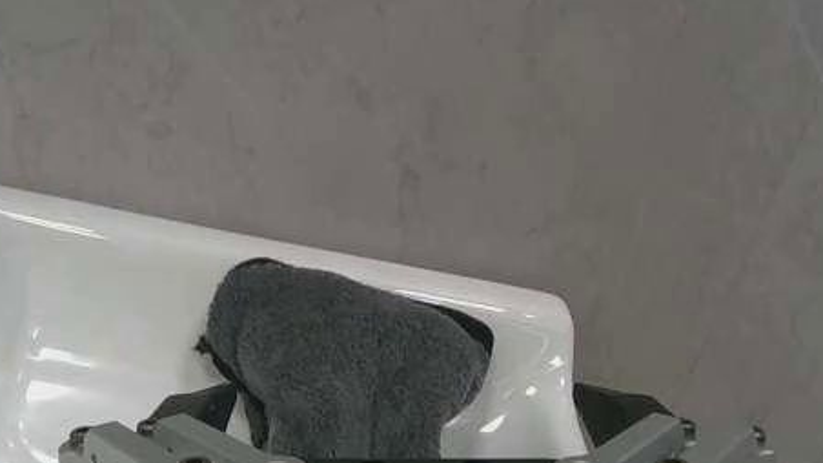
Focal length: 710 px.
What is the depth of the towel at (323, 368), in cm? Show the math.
Actual span ≈ 9.6 cm
Edges: (204, 330), (460, 413)
Apparent span = √((460 − 204)² + (413 − 330)²) = 269 px
Distance = focal length × actual span / apparent span = 710 × 9.6 / 269 = 25.3 cm
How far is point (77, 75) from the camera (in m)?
0.27
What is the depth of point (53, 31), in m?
0.27
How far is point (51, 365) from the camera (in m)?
0.27
